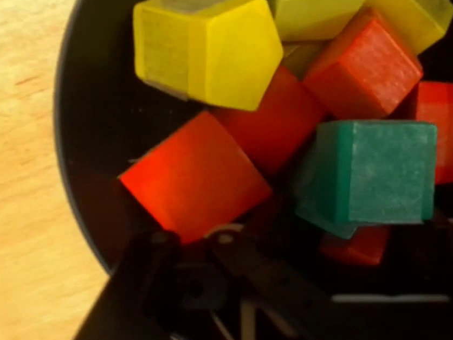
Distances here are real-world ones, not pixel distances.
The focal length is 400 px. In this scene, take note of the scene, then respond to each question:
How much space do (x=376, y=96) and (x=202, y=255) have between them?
7.8 centimetres

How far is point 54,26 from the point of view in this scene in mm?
192

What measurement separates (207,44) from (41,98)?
0.112 metres

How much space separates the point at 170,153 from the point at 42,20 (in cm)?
9.9

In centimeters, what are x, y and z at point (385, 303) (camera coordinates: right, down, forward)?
(3.8, 3.2, 9.0)

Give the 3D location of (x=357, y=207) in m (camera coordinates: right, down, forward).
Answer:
(0.039, 0.011, 0.115)

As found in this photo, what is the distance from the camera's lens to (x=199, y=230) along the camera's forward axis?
14.9 centimetres

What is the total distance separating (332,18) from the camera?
13.7cm

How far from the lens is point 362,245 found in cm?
13.7

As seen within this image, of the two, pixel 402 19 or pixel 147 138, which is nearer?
pixel 402 19

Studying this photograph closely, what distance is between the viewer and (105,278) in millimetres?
210

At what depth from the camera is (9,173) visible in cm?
20.5

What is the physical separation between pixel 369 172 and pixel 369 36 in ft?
0.155

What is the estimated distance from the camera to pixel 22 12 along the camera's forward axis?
0.629 feet

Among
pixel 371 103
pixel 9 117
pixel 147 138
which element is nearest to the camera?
pixel 371 103

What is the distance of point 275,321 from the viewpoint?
0.087 meters

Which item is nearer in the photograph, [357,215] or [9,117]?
[357,215]
